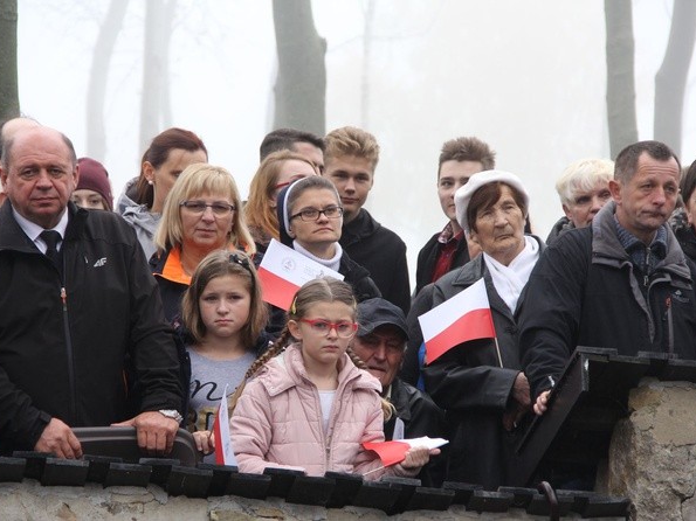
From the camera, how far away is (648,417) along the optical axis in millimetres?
8863

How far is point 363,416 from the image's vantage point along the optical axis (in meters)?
9.38

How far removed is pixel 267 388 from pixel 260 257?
2.06 meters

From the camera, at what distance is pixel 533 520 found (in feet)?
28.1

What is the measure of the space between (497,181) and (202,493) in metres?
3.46

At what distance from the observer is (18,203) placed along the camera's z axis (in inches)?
376

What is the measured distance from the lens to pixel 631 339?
10.0 metres

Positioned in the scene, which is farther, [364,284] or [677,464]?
[364,284]

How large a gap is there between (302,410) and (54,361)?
0.94 metres

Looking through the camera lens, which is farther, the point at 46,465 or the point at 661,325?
the point at 661,325

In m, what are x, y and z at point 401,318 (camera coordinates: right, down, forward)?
(0.23, 0.25, 10.57)

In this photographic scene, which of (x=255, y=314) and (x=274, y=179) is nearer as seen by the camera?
(x=255, y=314)

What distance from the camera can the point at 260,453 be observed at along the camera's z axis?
9.13 meters

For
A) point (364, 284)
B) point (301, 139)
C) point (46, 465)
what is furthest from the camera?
point (301, 139)

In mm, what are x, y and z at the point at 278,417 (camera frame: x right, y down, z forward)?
(-258, 588, 9288)

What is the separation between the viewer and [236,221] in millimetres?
11383

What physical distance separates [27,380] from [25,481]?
1345 mm

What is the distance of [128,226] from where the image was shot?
994 cm

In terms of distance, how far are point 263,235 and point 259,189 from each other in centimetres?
36

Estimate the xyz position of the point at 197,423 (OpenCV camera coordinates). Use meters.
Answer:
(-0.60, 0.65, 9.89)

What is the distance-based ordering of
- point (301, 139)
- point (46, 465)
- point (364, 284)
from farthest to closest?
point (301, 139), point (364, 284), point (46, 465)

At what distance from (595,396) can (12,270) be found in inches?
88.0

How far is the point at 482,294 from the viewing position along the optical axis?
1074cm
